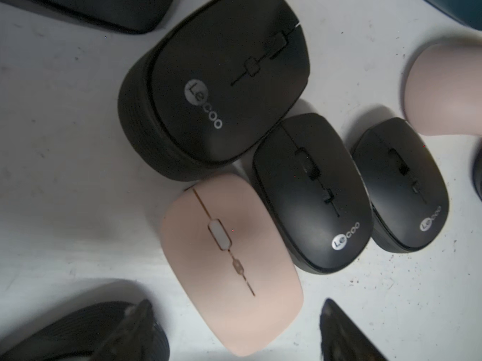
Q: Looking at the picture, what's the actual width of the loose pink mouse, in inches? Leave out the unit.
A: 2.2
